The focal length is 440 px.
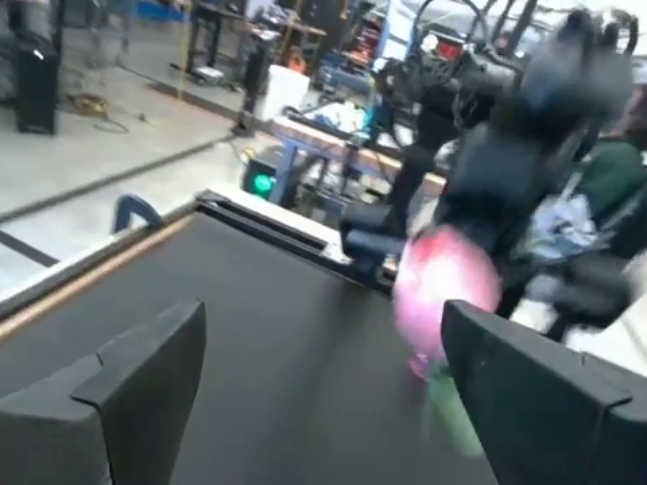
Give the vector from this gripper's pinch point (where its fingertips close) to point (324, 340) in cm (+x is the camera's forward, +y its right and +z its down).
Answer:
(55.9, -0.2, 12.9)

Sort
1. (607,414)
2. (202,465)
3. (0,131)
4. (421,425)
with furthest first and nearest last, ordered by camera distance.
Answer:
(0,131)
(421,425)
(202,465)
(607,414)

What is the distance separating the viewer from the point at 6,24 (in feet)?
10.330

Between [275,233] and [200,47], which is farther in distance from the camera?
[200,47]

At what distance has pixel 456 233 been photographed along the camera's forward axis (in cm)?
29.0

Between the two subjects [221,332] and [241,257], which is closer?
[221,332]

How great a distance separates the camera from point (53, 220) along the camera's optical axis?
2.202 m

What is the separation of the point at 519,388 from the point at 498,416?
0.010m

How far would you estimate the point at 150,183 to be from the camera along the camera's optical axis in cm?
292.9

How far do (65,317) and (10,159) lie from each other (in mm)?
2712

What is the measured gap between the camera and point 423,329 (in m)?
0.270

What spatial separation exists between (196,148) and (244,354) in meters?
3.535

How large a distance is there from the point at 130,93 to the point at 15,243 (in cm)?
316.3

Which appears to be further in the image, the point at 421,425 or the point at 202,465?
the point at 421,425

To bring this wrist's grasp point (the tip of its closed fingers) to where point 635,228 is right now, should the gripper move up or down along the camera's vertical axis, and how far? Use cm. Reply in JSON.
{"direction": "up", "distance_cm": 4.1}

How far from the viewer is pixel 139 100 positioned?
4502mm

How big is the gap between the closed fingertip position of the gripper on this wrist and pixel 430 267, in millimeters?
181

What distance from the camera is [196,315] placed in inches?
3.69

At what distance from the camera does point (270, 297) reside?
721 millimetres

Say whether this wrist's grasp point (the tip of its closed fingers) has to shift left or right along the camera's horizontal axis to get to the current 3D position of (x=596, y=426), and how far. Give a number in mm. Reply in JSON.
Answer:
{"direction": "right", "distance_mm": 36}

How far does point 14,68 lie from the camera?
2828mm

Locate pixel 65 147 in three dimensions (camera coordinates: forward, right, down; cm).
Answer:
(300.9, -186.8, -68.8)

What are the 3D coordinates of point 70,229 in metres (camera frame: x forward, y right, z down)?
(2.181, -1.324, -0.067)

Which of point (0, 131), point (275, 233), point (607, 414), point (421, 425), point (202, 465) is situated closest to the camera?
point (607, 414)

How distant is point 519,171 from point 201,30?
641.1cm

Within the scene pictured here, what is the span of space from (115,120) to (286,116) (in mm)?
2508

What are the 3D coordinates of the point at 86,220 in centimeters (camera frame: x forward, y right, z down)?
(230.7, -130.6, -12.3)
